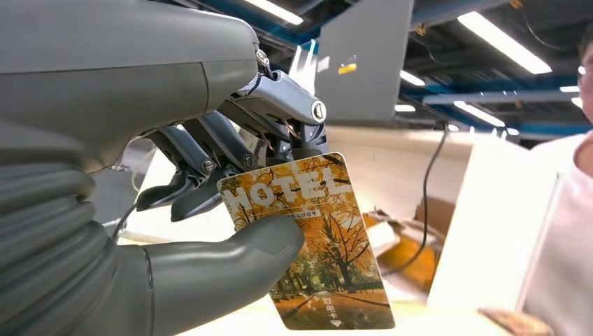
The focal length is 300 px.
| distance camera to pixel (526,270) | 0.454 metres. |
